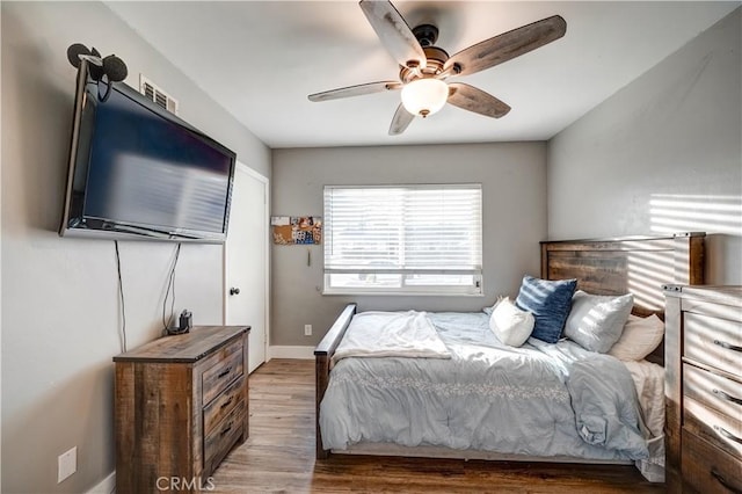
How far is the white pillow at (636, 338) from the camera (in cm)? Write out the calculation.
Edges: (609, 354), (663, 322)
Physical span ≈ 39.4 cm
Span in pixels = √((663 - 609)² + (354 - 322)²) = 63 px
Focal length ≈ 330 px
Distance = focal length · physical span / span in pixels = 330 · 39.4 / 63 = 206.4 cm
